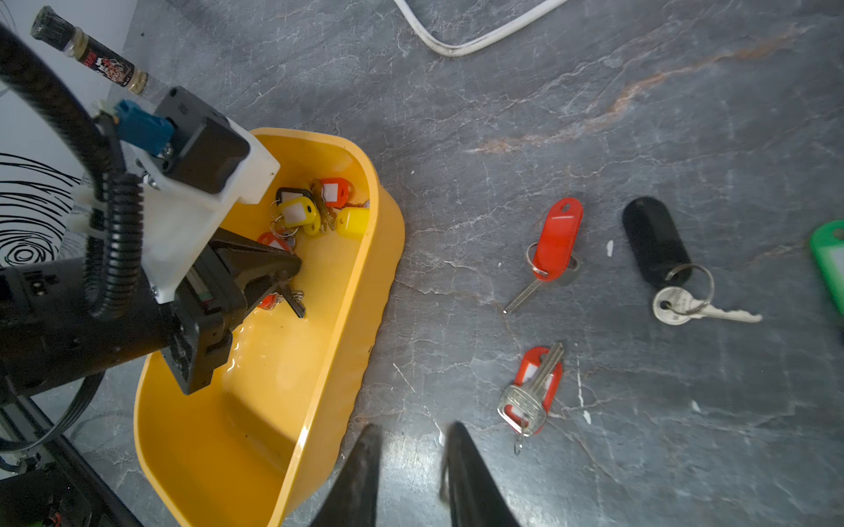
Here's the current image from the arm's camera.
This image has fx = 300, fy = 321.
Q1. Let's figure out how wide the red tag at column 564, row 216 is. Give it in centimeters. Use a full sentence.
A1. The real width of the red tag at column 564, row 216 is roughly 1.9 cm.

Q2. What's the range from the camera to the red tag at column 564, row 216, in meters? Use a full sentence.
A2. The red tag at column 564, row 216 lies at roughly 0.174 m from the camera.

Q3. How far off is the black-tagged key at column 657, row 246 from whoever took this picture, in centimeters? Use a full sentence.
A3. The black-tagged key at column 657, row 246 sits 15.8 cm from the camera.

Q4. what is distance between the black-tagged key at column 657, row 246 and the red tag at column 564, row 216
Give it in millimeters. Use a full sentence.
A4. The Euclidean distance from the black-tagged key at column 657, row 246 to the red tag at column 564, row 216 measures 48 mm.

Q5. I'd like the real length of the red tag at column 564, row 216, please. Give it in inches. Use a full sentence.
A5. Tip to tip, the red tag at column 564, row 216 measures about 1.9 in.

